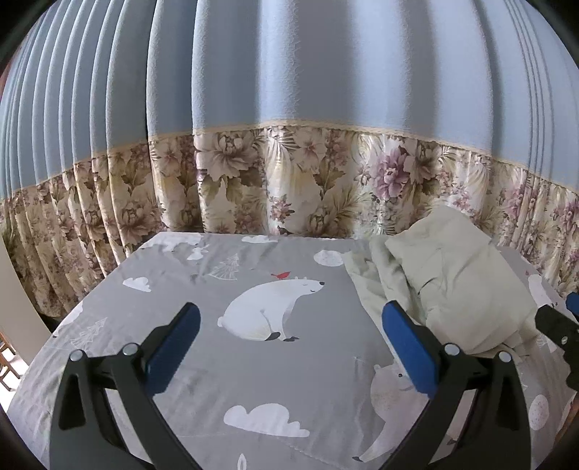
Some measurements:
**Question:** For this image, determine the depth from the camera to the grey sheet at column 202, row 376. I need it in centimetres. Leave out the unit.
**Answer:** 19.9

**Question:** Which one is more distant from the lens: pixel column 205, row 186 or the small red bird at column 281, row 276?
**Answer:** pixel column 205, row 186

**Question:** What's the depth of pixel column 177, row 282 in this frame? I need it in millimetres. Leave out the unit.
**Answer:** 350

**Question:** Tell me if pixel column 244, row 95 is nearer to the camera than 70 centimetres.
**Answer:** yes

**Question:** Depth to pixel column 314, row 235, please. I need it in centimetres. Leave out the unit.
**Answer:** 54.3

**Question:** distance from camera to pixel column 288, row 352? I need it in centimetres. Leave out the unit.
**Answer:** 23.5

